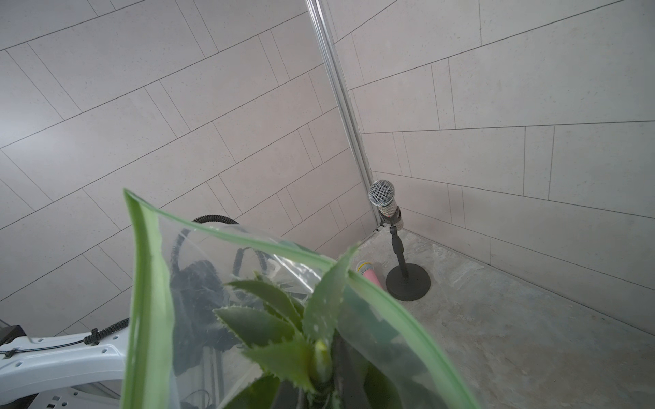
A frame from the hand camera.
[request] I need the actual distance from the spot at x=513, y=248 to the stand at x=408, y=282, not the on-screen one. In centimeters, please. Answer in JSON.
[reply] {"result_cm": 24.7}
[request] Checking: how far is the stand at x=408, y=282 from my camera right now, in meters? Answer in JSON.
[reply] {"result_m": 0.627}
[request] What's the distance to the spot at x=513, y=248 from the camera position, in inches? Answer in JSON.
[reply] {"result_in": 20.4}
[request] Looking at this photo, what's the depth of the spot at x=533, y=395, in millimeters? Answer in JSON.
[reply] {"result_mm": 375}
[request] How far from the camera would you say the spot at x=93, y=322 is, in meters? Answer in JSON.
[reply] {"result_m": 0.614}
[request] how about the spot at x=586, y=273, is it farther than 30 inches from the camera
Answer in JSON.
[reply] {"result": false}
